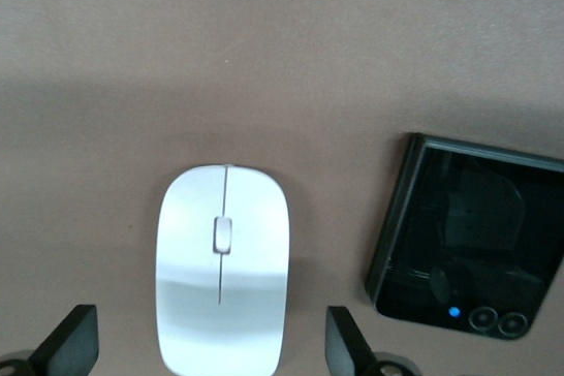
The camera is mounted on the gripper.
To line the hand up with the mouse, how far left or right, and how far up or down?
0.005 metres to the right / 0.036 metres up

